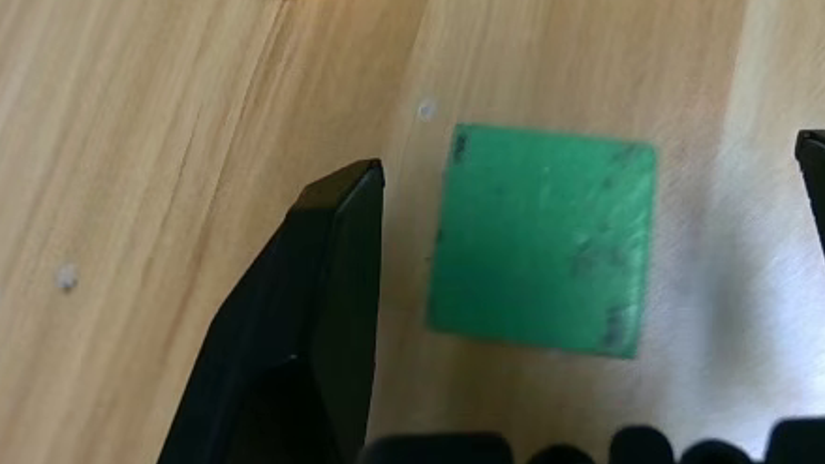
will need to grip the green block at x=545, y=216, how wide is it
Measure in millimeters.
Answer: about 48 millimeters
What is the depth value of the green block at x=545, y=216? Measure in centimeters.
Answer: about 17.3 centimeters
